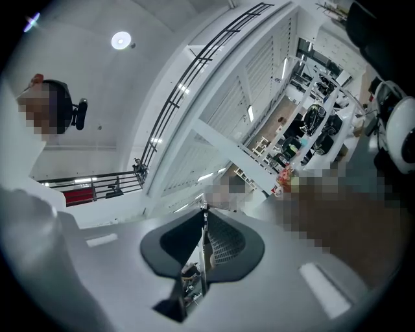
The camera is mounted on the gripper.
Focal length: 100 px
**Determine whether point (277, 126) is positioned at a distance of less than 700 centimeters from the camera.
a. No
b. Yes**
b. Yes

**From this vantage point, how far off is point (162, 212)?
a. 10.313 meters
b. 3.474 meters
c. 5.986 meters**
b. 3.474 meters

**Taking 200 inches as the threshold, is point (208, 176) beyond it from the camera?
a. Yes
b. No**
b. No

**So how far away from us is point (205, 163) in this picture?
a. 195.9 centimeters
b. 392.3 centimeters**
b. 392.3 centimeters

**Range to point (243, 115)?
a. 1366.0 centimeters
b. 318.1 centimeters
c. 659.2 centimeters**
b. 318.1 centimeters

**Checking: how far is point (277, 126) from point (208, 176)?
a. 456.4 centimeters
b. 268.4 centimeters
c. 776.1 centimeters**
a. 456.4 centimeters

